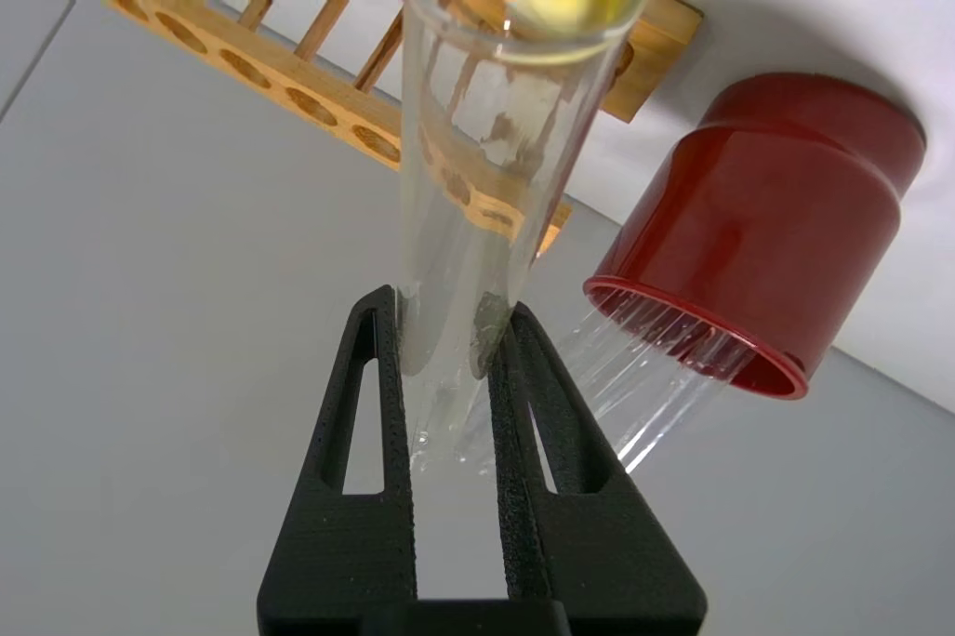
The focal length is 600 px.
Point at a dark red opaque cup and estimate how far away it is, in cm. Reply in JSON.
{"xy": [762, 232], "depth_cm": 18.1}
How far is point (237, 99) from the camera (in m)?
0.43
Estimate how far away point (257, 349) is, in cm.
43.0
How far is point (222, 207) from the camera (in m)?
0.43
